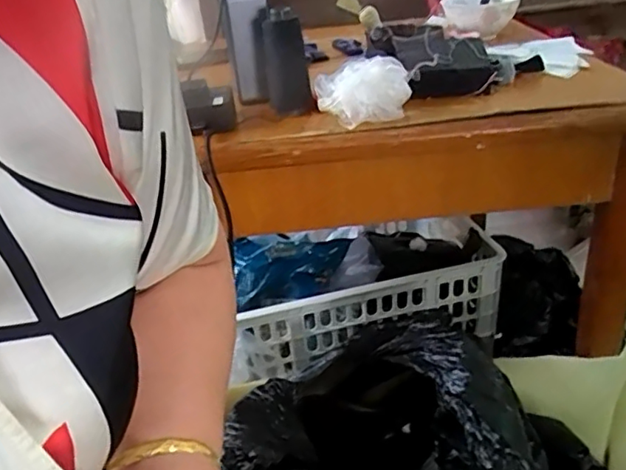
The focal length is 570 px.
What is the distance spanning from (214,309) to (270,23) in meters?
0.372

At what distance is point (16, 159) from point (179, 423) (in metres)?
0.168

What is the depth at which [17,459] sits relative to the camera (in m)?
0.187

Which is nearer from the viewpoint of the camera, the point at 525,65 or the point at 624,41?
the point at 525,65

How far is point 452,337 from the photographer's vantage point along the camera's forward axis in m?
0.656

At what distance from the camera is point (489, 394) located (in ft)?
2.022

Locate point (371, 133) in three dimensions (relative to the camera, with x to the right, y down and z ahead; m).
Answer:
(0.062, -0.107, 0.604)

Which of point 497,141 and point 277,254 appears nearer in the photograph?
point 497,141

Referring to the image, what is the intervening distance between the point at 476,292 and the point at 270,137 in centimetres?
49.9

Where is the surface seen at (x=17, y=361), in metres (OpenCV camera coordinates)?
(-0.102, 0.044, 0.199)

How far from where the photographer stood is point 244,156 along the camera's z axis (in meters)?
0.617

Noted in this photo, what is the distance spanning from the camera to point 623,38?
126.9 centimetres

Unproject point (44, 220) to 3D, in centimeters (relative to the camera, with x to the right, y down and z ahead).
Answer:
(-8.7, -0.5, 18.7)

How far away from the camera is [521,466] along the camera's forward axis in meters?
0.583

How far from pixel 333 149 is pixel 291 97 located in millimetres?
99

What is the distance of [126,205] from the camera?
9.14 inches

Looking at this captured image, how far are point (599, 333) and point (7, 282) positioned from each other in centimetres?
77.5

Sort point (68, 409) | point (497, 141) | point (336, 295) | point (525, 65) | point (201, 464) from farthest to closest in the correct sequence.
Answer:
point (336, 295)
point (525, 65)
point (497, 141)
point (201, 464)
point (68, 409)

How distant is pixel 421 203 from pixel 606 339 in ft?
1.114

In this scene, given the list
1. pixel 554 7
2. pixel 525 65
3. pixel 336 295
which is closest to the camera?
pixel 525 65

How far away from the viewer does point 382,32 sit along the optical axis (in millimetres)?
640

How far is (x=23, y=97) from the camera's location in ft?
0.603

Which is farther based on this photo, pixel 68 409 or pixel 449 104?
pixel 449 104
